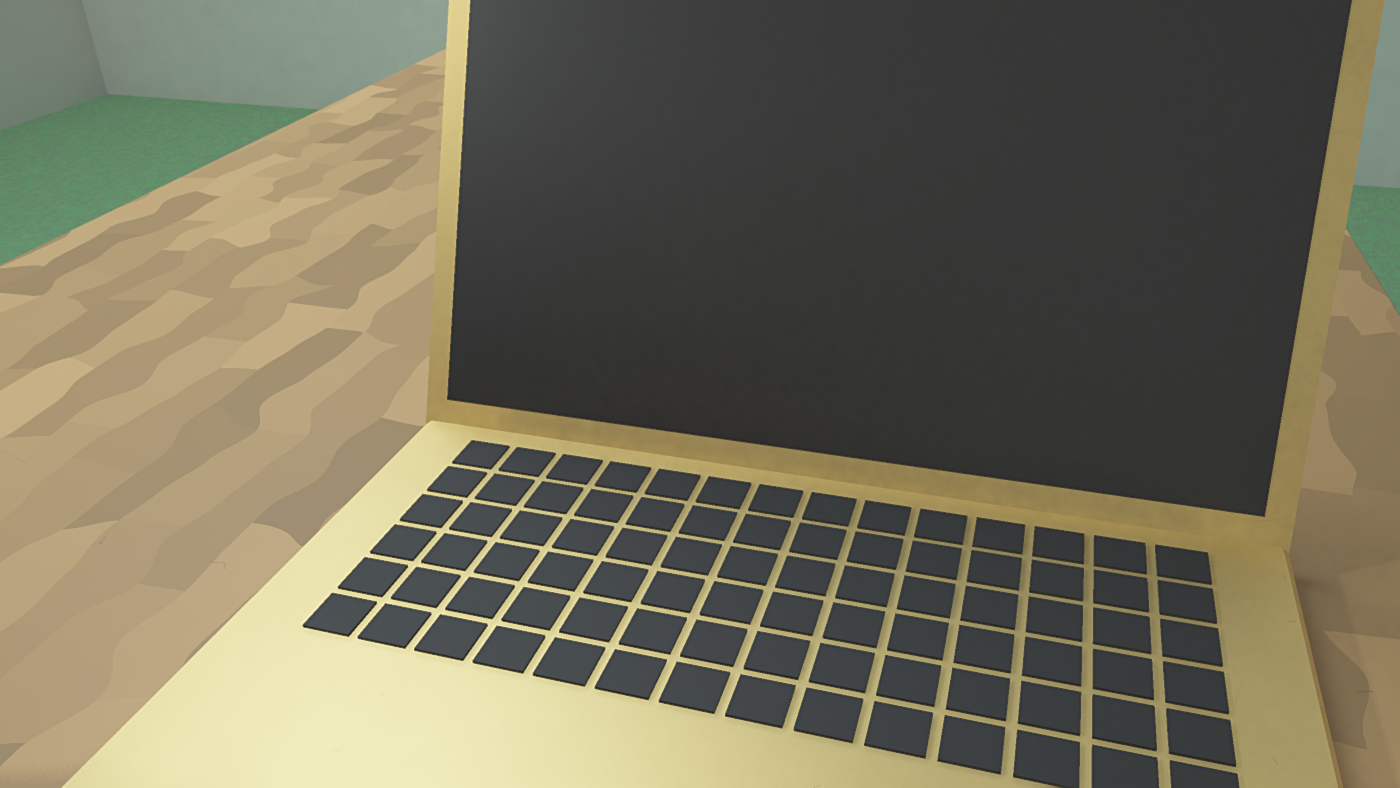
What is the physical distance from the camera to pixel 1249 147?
356 millimetres

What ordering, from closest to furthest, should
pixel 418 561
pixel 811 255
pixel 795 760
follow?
pixel 795 760
pixel 418 561
pixel 811 255

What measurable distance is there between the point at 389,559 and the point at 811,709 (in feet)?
0.492

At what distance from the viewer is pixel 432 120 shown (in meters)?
0.877

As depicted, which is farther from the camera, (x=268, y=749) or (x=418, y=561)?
(x=418, y=561)

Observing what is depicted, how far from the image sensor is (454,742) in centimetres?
30.1

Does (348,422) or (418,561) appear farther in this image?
(348,422)

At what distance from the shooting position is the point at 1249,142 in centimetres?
35.6

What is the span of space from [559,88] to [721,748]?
0.246m

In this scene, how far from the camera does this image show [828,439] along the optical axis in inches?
15.96

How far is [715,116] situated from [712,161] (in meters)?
0.016

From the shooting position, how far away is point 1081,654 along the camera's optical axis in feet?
1.065

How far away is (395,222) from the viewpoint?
0.682m

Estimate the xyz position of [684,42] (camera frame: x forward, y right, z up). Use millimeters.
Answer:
(403, -6, 125)

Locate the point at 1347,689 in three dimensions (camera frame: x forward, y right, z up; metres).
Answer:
(0.328, 0.188, -0.086)

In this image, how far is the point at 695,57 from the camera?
1.321 ft

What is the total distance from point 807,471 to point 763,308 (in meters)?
0.061

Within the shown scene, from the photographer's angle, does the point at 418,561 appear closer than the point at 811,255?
Yes

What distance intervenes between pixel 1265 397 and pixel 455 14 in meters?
0.316

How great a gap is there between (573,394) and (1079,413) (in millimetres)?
183

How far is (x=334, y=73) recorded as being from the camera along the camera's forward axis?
384.3cm

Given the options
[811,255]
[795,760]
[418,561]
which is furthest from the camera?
[811,255]

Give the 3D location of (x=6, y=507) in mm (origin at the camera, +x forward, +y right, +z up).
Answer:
(424, -260, -42)
